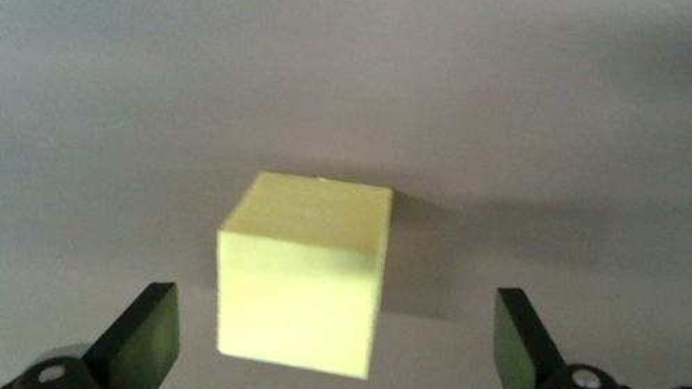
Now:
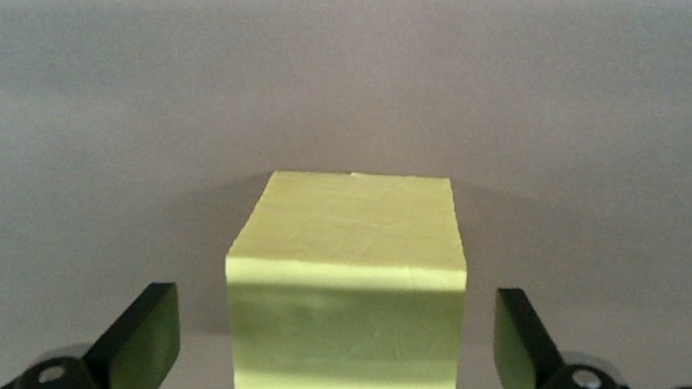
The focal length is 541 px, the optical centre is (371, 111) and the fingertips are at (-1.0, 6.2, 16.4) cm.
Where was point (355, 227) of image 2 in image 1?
[312, 219]
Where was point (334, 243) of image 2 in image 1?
[295, 229]
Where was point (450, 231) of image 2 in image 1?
[380, 227]
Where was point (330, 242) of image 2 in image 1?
[292, 228]
